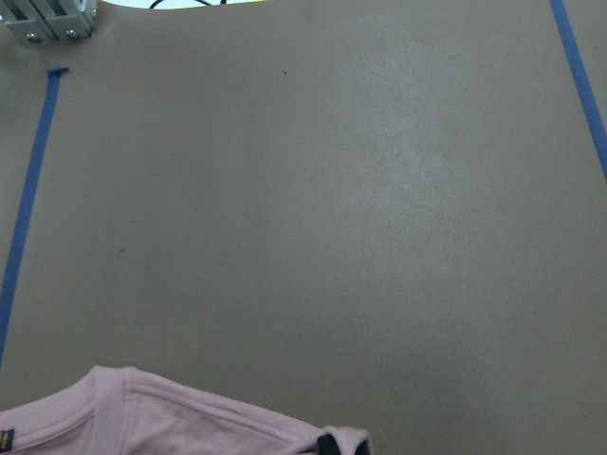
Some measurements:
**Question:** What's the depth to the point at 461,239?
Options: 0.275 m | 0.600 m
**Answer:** 0.275 m

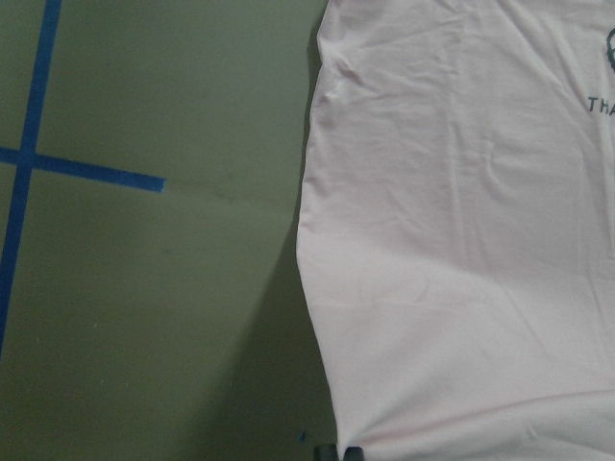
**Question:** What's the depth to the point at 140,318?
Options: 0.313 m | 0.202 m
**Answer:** 0.313 m

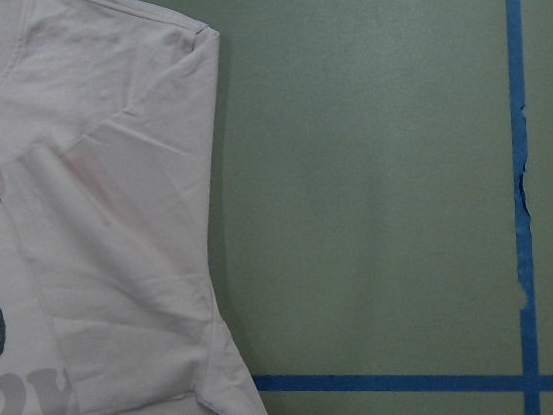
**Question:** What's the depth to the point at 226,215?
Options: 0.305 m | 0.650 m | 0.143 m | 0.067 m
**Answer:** 0.305 m

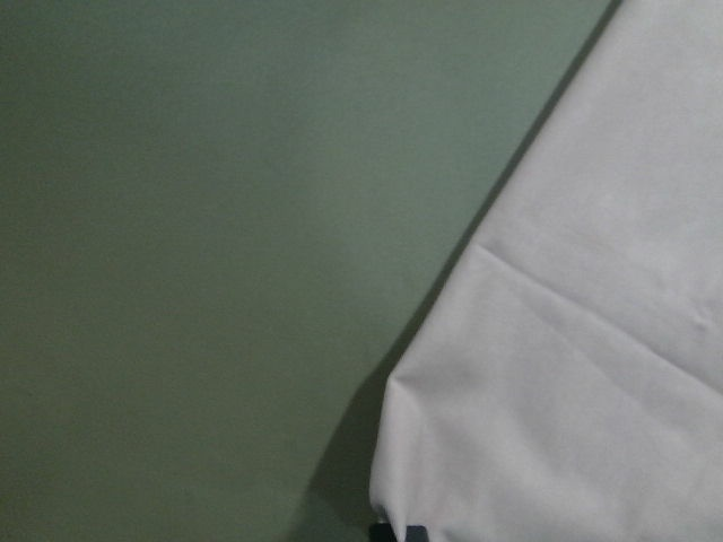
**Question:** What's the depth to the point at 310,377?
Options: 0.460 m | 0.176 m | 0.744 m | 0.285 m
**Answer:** 0.176 m

